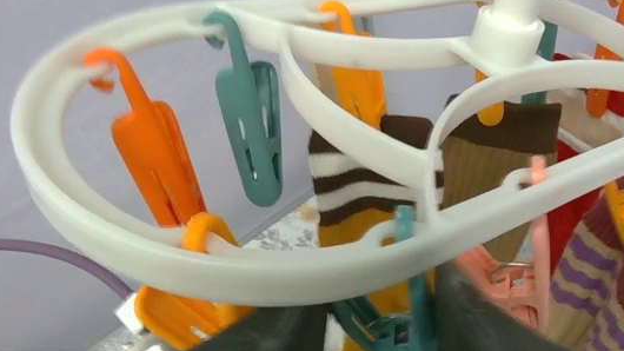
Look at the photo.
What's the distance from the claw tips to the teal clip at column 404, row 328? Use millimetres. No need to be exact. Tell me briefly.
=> Roughly 18 mm.
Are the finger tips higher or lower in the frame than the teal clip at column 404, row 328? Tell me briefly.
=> The finger tips are higher in the frame.
